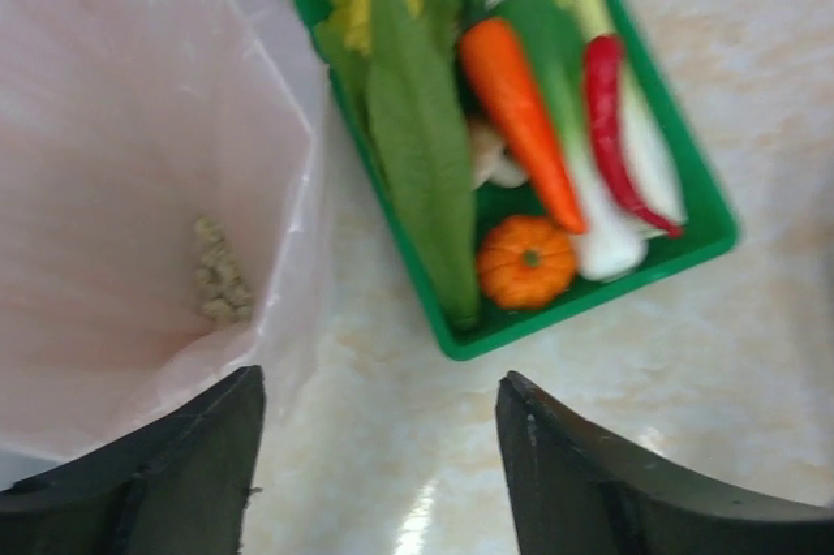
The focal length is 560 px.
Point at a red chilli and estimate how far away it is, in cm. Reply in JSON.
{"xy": [606, 48], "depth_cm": 41.3}
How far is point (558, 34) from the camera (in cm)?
42.6
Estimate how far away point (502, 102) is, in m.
0.418
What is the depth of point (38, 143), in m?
0.322
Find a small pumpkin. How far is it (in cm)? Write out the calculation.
Pixel: (525, 254)
Edge pixels: (477, 262), (576, 262)
Size in pixels = 576 − 477 = 99 px
Actual size ≈ 7.7 cm
Distance from the camera = focal length × actual size ÷ size in pixels = 560 × 7.7 ÷ 99 = 43.6 cm
